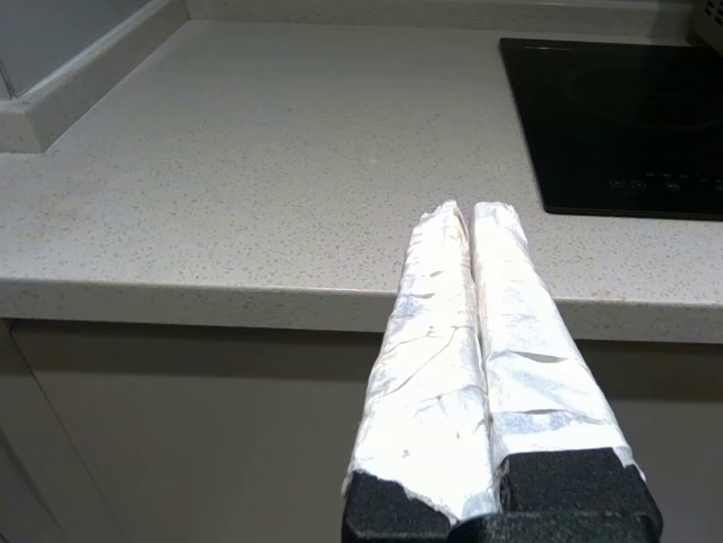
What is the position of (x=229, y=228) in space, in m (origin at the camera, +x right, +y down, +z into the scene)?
(-0.098, -0.032, 0.444)

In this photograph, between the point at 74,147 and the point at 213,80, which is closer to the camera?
the point at 74,147

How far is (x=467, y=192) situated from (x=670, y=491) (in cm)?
37.0

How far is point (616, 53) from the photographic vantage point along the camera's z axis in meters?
0.727

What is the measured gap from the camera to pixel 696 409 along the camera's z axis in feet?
1.549

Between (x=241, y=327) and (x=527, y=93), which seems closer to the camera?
(x=241, y=327)

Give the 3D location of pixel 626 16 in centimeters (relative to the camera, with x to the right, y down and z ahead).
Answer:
(37.2, -35.9, 77.9)

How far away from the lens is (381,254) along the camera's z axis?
0.419m

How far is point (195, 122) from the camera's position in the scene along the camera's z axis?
22.93 inches

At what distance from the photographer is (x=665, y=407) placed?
47.4cm

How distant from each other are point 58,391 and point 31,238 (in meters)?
0.145

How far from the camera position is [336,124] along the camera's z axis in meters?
0.577

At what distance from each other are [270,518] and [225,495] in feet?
0.192

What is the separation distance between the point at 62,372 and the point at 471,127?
0.428 m

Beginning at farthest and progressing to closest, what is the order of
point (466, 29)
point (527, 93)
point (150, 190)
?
point (466, 29), point (527, 93), point (150, 190)

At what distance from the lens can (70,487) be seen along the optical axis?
62.2cm

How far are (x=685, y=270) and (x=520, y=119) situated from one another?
0.253 m

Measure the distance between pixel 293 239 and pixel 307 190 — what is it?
6.6cm

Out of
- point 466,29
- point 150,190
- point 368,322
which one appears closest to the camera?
point 368,322

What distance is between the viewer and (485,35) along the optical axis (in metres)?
0.792

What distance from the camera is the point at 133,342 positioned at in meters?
0.457

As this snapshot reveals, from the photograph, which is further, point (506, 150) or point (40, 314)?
point (506, 150)

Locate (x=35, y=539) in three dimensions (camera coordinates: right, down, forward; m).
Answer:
(-0.355, 0.293, 0.666)
